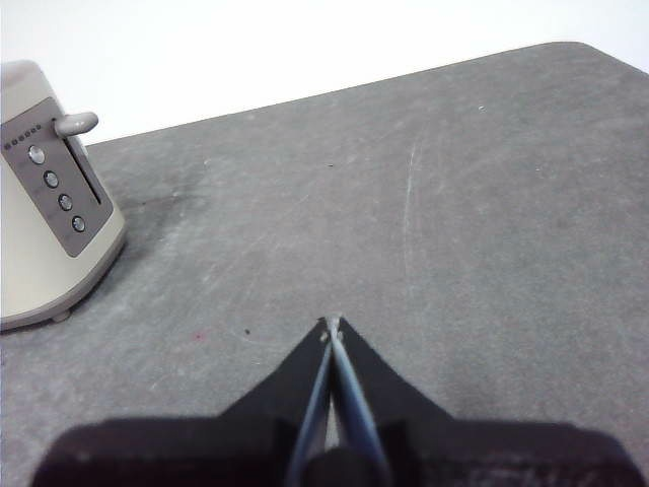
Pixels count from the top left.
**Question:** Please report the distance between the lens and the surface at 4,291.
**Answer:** Around 13.5 in.

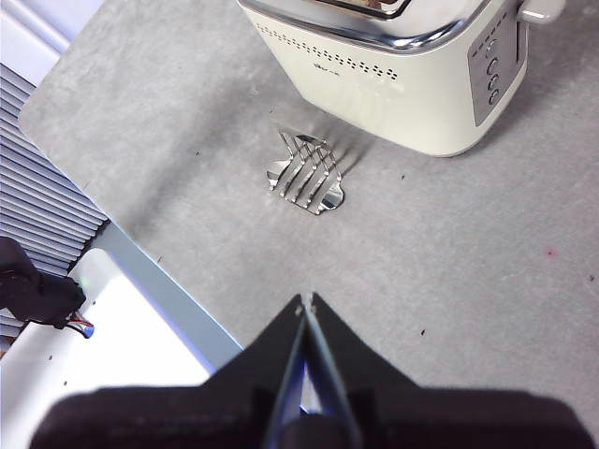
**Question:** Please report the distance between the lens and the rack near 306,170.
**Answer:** Around 20.1 in.

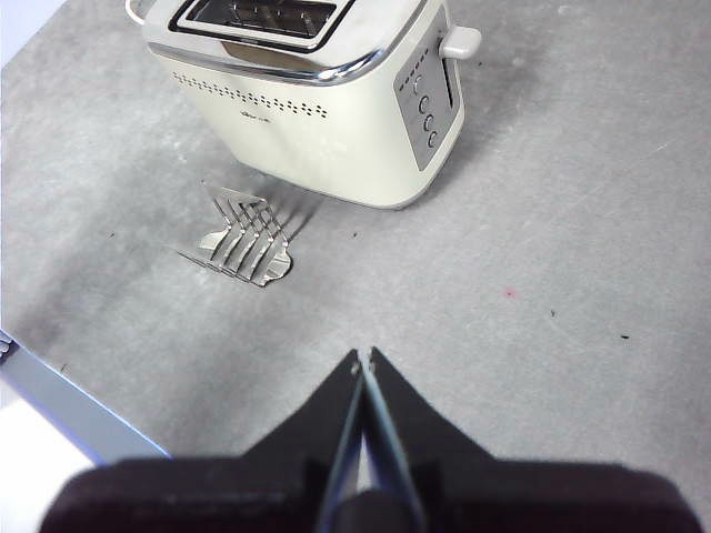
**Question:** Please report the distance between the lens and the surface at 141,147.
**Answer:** Around 25.3 in.

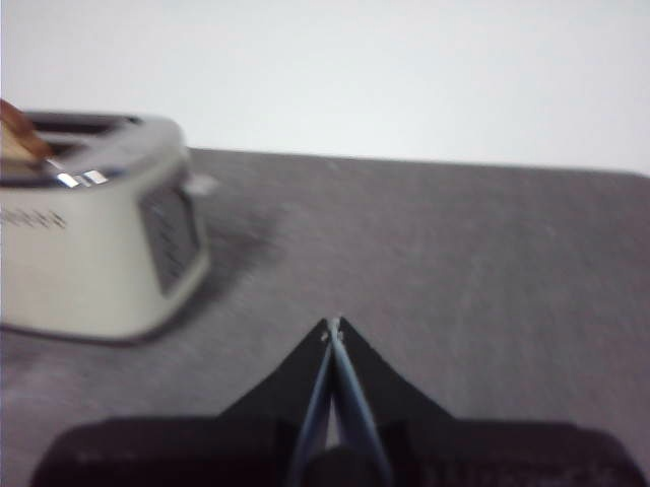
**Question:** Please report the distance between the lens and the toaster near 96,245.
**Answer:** Around 14.2 in.

